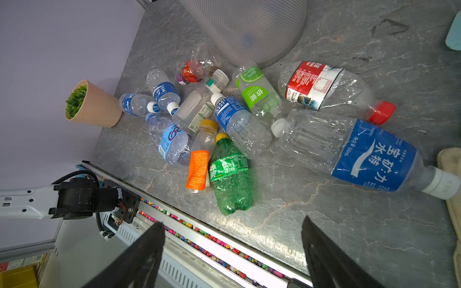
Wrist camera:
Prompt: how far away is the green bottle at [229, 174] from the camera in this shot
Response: 12.0 in

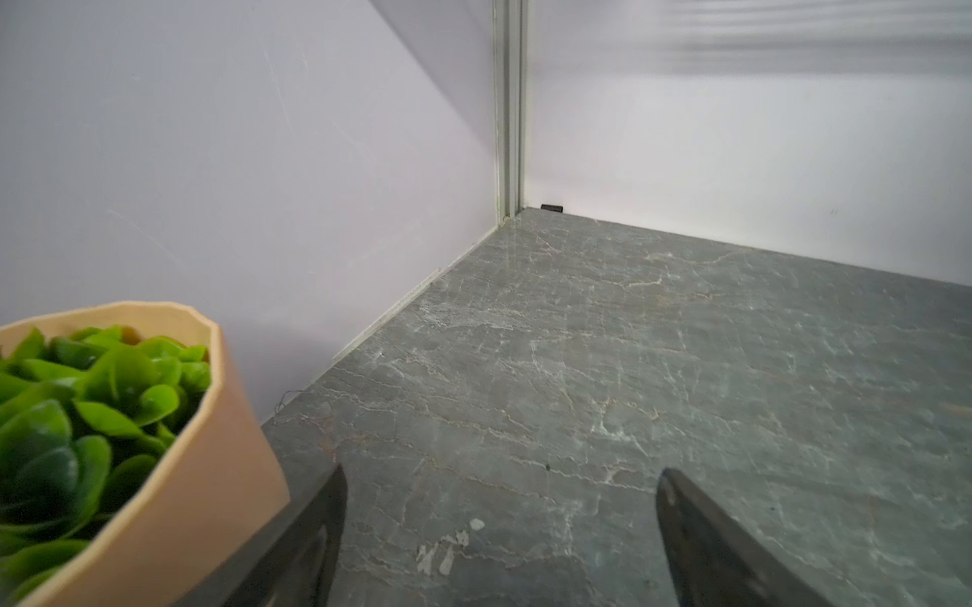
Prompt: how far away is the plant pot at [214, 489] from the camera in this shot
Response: 3.9 in

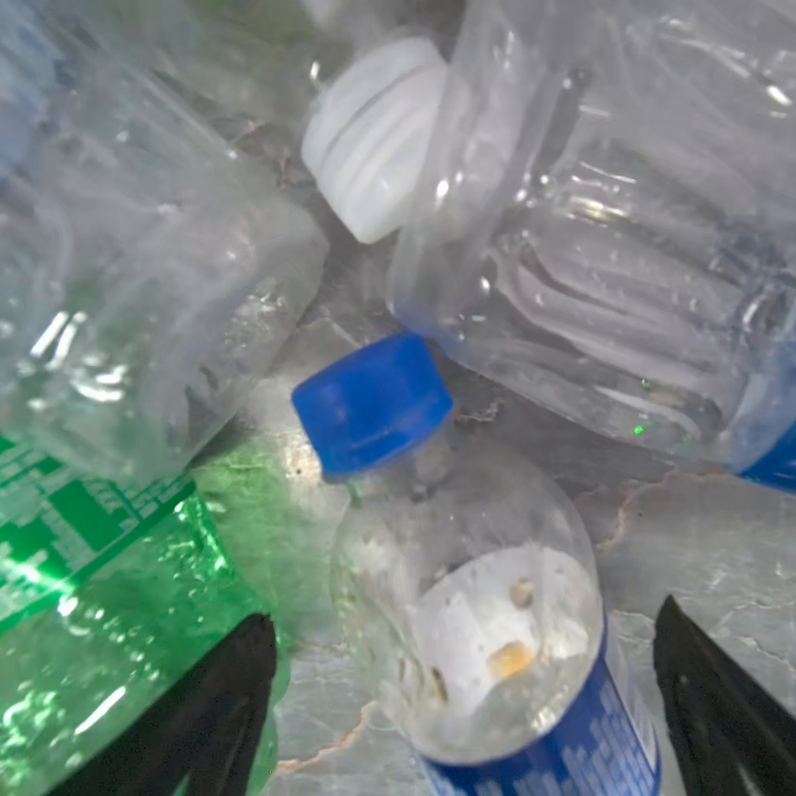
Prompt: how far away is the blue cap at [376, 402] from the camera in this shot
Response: 3.4 in

